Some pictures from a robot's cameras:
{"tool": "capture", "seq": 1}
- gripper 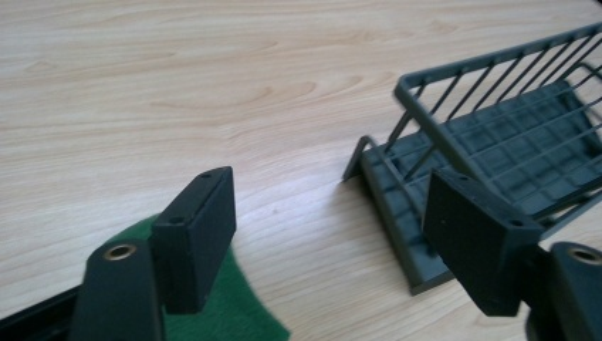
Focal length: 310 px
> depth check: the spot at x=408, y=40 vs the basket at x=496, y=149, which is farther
The spot at x=408, y=40
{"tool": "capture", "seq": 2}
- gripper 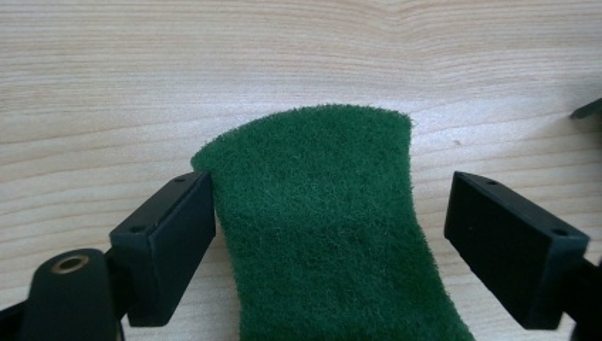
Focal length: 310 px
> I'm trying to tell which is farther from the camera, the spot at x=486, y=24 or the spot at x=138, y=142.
The spot at x=486, y=24
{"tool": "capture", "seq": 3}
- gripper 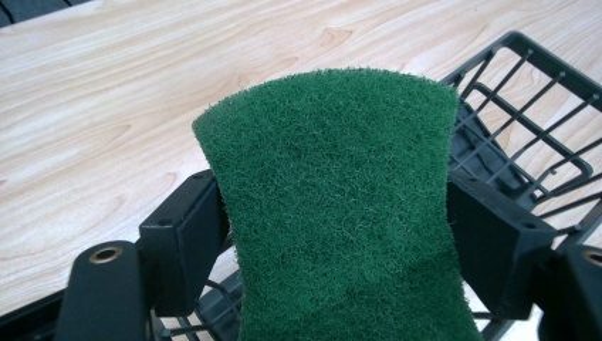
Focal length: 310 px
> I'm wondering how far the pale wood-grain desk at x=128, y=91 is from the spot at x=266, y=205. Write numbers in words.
Ten inches
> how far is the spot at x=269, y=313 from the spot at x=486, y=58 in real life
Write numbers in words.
Seven inches
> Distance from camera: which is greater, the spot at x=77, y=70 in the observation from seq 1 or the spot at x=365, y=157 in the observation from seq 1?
The spot at x=77, y=70 in the observation from seq 1
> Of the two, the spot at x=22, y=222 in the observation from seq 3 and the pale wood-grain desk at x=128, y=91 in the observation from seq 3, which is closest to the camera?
The spot at x=22, y=222 in the observation from seq 3
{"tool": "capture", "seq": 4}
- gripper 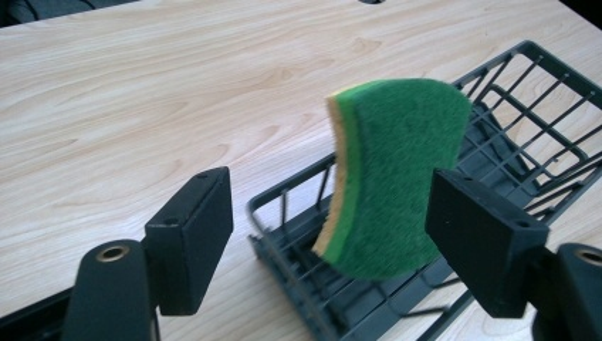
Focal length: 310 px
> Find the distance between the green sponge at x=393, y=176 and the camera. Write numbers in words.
Six inches
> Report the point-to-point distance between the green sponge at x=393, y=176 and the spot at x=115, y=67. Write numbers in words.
Twelve inches
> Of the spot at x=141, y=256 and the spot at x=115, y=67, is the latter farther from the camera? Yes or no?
Yes
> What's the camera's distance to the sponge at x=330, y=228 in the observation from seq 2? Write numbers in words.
Four inches
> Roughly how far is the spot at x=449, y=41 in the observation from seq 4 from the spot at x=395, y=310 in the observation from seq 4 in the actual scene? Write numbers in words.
Thirteen inches
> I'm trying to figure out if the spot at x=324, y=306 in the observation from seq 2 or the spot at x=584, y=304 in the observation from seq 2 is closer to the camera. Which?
The spot at x=584, y=304 in the observation from seq 2
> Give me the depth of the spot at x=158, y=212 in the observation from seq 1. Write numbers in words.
Eight inches
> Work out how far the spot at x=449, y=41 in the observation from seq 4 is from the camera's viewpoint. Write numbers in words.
Fifteen inches
